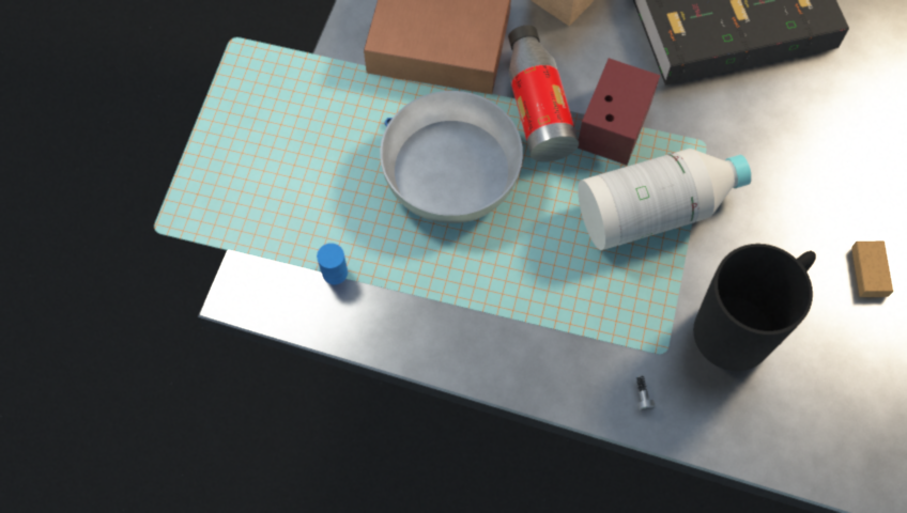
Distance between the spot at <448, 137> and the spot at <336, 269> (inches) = 7.3
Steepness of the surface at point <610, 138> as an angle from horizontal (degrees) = 90
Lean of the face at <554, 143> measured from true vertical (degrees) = 0
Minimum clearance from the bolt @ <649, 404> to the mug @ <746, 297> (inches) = 2.4
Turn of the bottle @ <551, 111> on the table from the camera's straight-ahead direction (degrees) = 12
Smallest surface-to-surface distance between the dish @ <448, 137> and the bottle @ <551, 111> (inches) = 0.4
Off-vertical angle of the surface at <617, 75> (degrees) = 90
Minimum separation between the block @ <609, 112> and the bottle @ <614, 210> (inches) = 0.8
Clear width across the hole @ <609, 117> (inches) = 0.3
